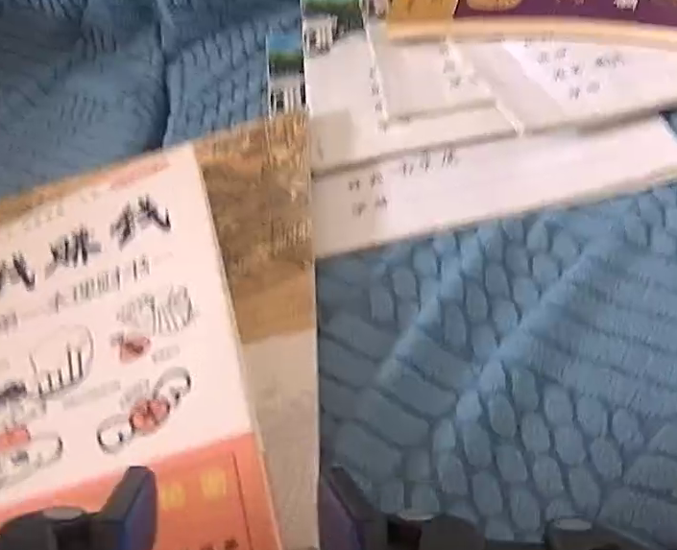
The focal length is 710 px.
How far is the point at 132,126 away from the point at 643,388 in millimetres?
315

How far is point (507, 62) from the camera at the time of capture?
0.34 m

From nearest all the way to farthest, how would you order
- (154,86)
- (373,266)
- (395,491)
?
(395,491)
(373,266)
(154,86)

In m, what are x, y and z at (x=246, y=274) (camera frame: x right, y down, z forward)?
(-0.036, -0.001, 0.278)

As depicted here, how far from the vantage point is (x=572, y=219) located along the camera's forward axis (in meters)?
0.27

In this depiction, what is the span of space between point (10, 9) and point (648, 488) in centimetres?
45.4

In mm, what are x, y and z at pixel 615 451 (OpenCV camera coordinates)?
(87, 53, 206)

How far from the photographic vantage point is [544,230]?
26.9 centimetres

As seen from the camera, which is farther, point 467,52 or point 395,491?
point 467,52

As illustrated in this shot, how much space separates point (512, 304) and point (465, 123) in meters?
0.10

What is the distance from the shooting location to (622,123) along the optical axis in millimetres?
297

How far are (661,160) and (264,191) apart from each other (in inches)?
6.72

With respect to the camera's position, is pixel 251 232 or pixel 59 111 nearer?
pixel 251 232

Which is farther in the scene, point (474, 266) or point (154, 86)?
point (154, 86)

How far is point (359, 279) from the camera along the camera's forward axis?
0.28 m

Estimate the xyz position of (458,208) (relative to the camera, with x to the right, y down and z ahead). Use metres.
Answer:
(0.049, -0.027, 0.291)

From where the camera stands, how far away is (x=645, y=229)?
257mm

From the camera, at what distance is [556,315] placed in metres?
0.24

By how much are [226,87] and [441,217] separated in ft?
0.57

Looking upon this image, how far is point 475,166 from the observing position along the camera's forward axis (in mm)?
304

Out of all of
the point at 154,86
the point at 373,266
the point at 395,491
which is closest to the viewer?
the point at 395,491

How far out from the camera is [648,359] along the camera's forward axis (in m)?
0.22

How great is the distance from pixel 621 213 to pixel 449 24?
5.69 inches
